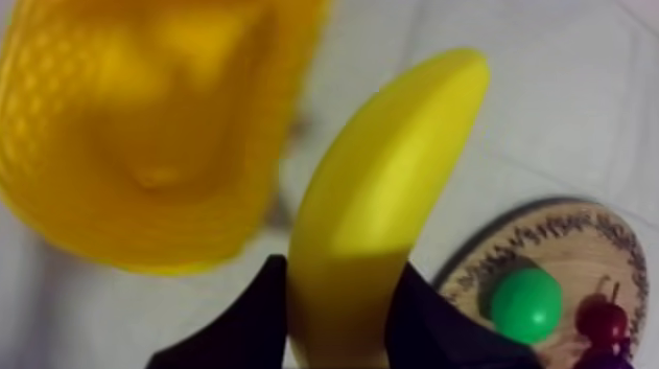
### Estimate the camera's range to the surface at (500, 213). (Unit: centimeters) Just the number.
34.2

### I'd like to know the distance between the surface at (484, 271) and the surface at (189, 217). (Unit: centimeters) Just the number.
24.8

### Depth of the surface at (575, 163) from the viewer? (Unit: centimeters) Just the number.
34.5

### Find the distance between the surface at (189, 217) and the camera. (Unit: centimeters) Just the number.
27.5

### From the viewpoint of this shot, is the surface at (391, 65) under 70cm away?
yes

### What distance is the surface at (267, 221) from the camera at? (Unit: centimeters) Just the number.
32.3

